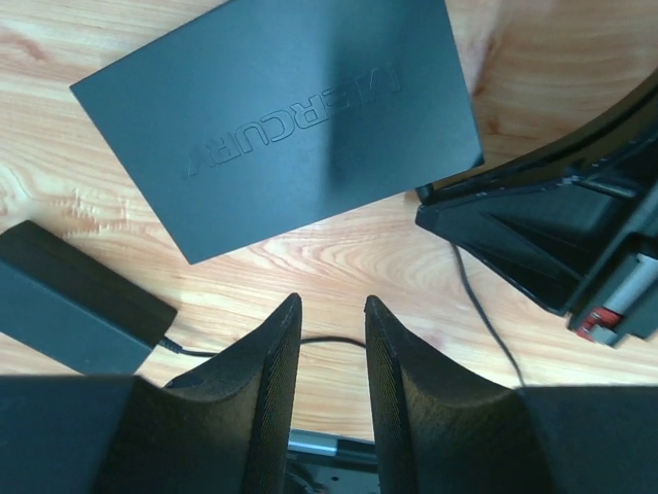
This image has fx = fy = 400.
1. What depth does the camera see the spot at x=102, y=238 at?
It's 0.242 metres away.
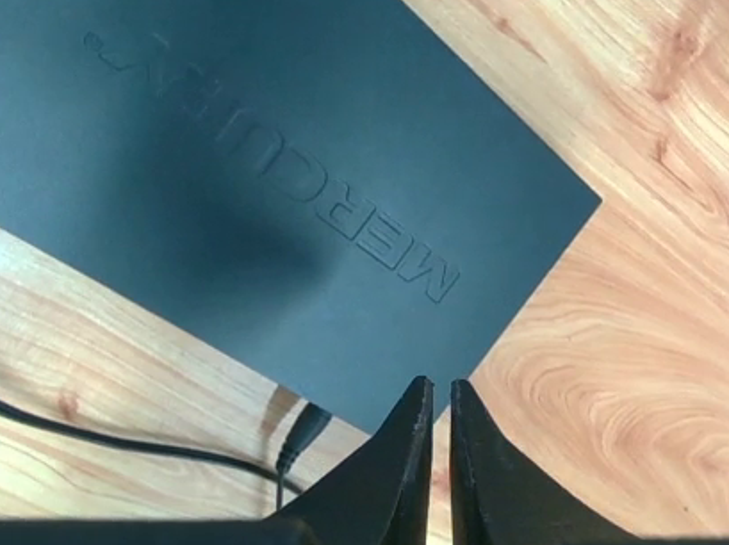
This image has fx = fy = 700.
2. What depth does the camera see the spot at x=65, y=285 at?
It's 0.193 metres away.
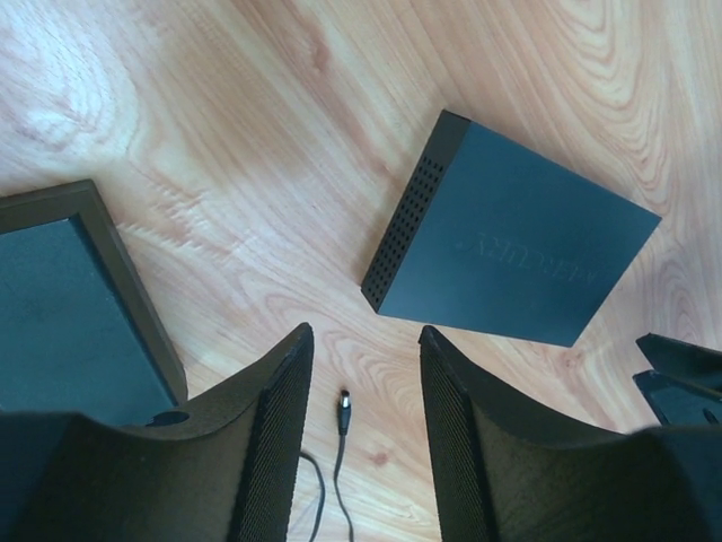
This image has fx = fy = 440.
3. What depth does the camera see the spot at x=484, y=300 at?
It's 0.240 metres away.
